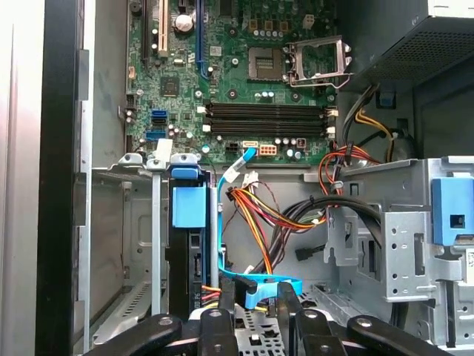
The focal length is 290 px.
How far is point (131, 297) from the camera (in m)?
0.27
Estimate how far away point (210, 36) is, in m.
0.34
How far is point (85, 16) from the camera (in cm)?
18.0
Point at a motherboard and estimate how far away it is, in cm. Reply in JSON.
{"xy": [209, 88], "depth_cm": 33.8}
